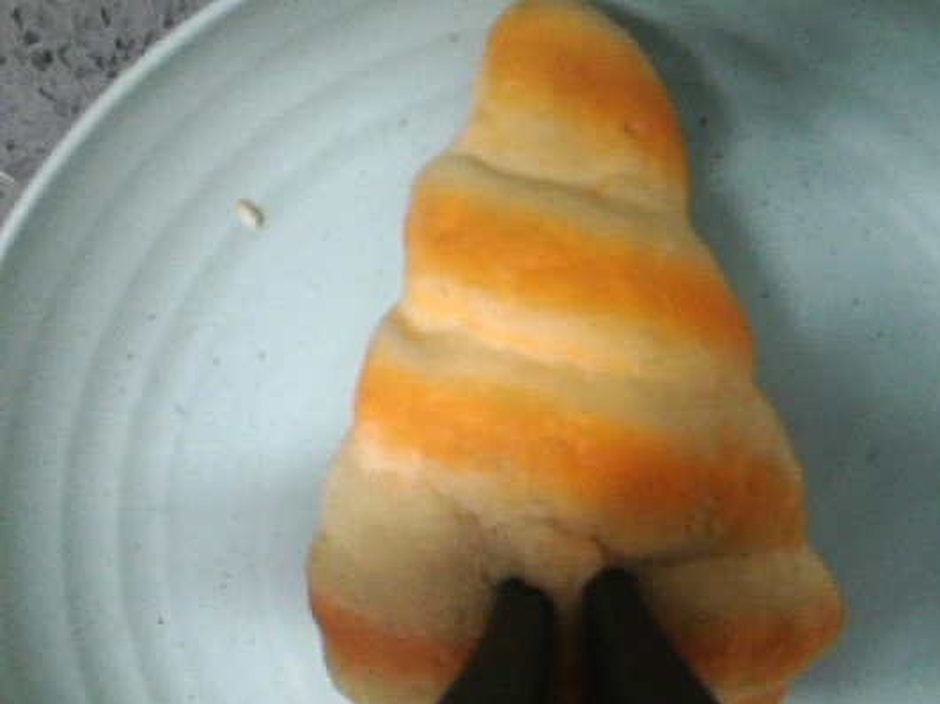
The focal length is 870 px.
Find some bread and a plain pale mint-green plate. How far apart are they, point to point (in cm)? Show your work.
Bread: at (564, 421), depth ≈ 11.2 cm
Plain pale mint-green plate: at (916, 208), depth ≈ 14.9 cm
Gap across the image ≈ 6.9 cm
Depth gap = 14.9 − 11.2 = 3.7 cm
Straight-line distance = √(gap across the image² + depth gap²) = √(6.9² + 3.7²) = 7.8 cm
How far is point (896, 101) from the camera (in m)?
0.140
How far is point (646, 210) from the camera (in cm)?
12.6
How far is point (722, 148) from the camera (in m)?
0.151
